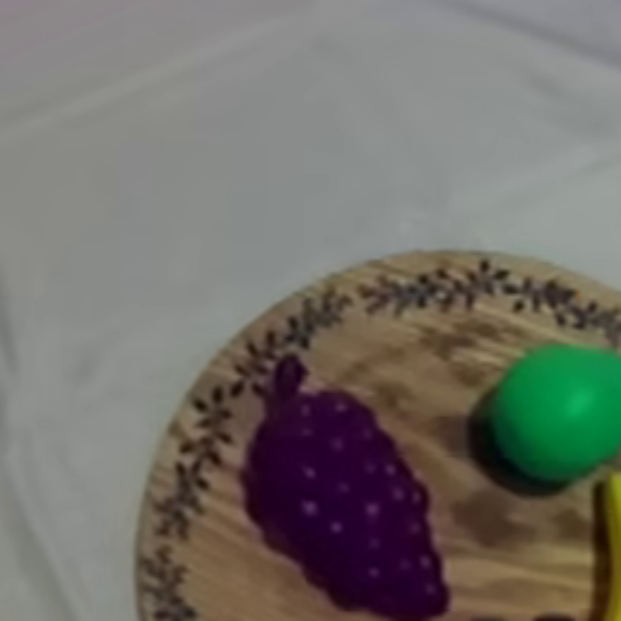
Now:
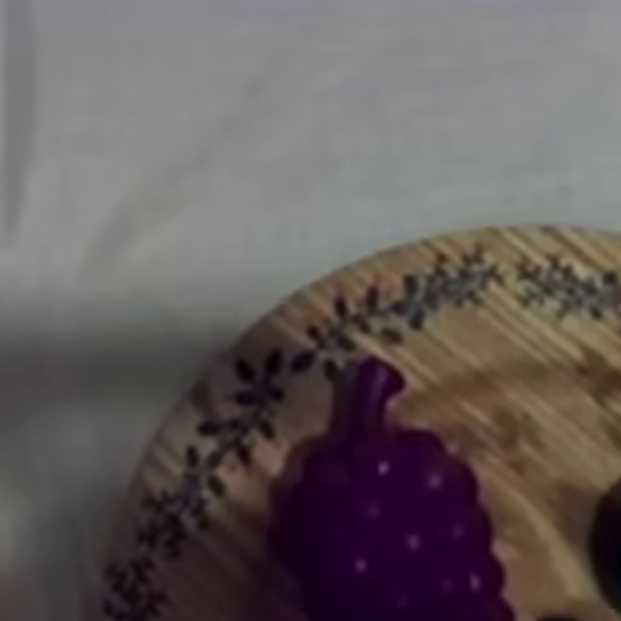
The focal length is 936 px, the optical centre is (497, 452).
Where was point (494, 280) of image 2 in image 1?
[347, 304]
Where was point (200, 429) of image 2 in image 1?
[181, 450]
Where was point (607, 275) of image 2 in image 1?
[420, 278]
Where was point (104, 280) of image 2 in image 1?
[88, 384]
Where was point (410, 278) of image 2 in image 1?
[291, 318]
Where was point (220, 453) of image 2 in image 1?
[199, 462]
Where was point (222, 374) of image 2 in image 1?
[187, 412]
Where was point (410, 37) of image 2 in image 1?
[245, 180]
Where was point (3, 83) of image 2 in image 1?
out of view
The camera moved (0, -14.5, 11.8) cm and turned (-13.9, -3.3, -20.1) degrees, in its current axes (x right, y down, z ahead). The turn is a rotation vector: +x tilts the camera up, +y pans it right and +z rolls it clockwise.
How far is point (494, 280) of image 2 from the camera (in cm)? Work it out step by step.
In image 1: (347, 304)
Lens distortion: small
With the camera's turn undone = (347, 304) rotated by (13.9, 3.3, 20.1) degrees = (497, 26)
Shift in y = 26 - 280 = -254 px
Pixels from centre = 26 - 452 = -426 px
Depth = (focal length * move down - pixels from centre * move ahead) / shift = (936 * (-14.5) - (-426) * 11.8) / (-254) = (-13572 - (-5026.8)) / (-254) = -8545.2 / (-254) = 33.6 cm
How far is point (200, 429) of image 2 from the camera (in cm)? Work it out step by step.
In image 1: (181, 450)
Lens distortion: too large to triangulate
Depth: about 31.1 cm
